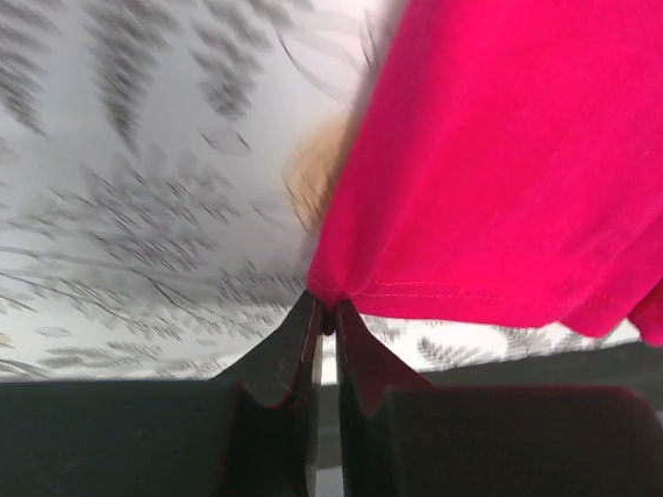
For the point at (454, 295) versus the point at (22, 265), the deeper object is the point at (454, 295).
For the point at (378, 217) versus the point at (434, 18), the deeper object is the point at (378, 217).
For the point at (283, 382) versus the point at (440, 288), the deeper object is the point at (440, 288).
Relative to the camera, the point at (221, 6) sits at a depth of eight centimetres.
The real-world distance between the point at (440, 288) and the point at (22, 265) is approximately thirteen centimetres.
